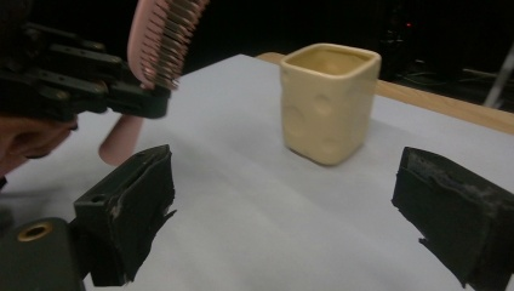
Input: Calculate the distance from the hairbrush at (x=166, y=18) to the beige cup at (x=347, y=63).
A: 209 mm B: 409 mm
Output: A
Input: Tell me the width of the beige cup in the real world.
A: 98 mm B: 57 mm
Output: A
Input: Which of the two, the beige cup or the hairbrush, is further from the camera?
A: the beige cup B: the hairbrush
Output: A
